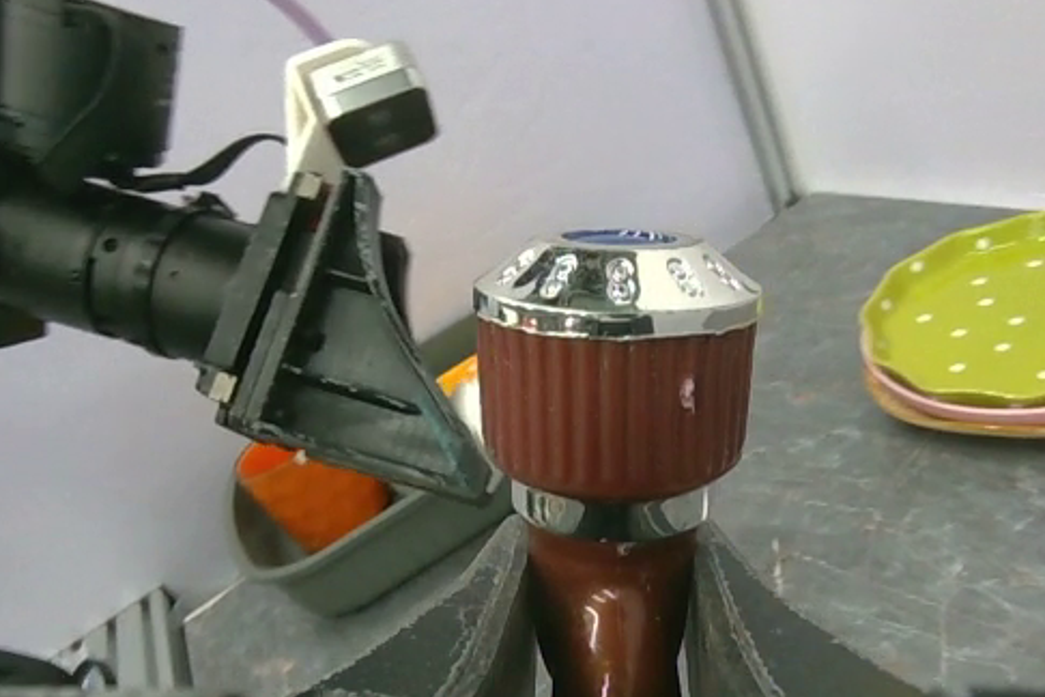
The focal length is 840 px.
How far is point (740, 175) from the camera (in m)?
0.907
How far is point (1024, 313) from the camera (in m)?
0.492
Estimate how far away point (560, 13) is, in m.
0.757
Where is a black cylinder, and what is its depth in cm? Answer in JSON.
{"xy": [119, 265], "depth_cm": 29.8}
